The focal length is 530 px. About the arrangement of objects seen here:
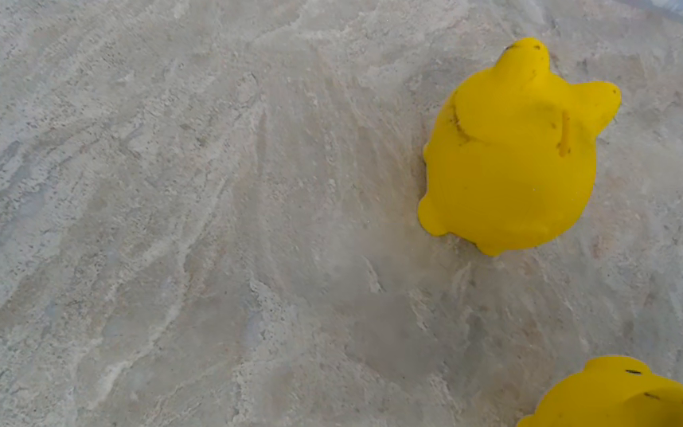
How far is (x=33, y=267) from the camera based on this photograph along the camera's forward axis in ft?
0.85

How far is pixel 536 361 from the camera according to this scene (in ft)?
1.26

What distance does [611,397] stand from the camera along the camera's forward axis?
0.28 meters

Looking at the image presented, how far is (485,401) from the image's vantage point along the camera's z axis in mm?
352

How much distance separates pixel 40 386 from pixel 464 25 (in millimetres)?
419

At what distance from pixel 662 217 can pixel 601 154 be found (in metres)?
0.08

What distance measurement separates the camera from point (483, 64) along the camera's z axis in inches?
18.79

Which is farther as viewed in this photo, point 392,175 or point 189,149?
point 392,175

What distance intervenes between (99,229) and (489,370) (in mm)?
258

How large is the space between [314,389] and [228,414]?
0.05 m

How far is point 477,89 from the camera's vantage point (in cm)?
34.5

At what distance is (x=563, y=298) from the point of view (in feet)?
1.37

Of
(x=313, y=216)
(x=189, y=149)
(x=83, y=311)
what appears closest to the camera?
(x=83, y=311)

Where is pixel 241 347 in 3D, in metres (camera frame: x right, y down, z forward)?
(-0.056, 0.070, 0.293)

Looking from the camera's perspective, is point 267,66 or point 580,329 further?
point 580,329

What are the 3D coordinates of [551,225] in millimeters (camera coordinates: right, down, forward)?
(122, 6, 327)

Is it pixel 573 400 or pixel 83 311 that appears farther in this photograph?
pixel 573 400

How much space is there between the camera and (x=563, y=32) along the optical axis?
1.800ft

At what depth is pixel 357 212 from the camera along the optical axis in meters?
0.36

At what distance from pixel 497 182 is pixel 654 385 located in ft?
0.40

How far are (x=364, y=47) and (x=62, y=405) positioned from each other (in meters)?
0.31

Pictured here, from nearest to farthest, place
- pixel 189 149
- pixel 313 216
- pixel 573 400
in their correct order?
pixel 573 400 < pixel 189 149 < pixel 313 216

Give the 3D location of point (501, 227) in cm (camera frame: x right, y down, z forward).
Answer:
(9.5, 0.8, 33.4)
